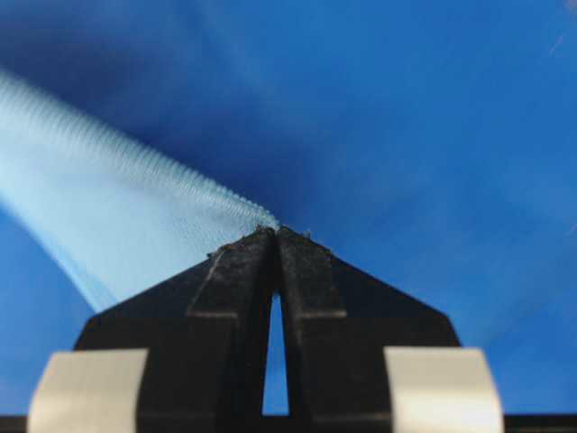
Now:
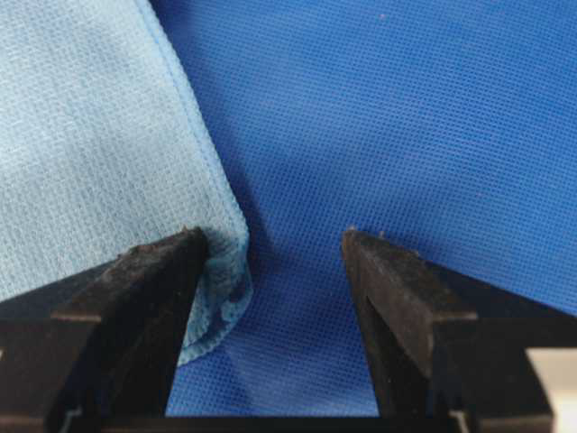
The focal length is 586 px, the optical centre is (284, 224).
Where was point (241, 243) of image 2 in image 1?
moved
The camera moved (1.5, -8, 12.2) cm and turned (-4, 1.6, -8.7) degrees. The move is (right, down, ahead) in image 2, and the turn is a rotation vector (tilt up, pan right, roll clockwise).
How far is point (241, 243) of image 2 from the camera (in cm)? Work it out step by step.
Same point in image 1: it moved, so can't triangulate
Depth ≈ 15.8 cm
